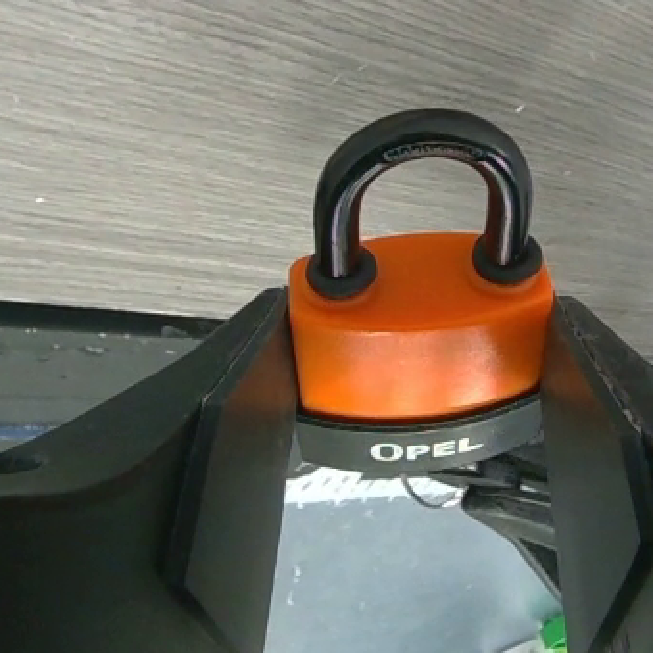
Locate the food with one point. Not in the image.
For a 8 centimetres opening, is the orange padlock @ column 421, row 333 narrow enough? Yes.
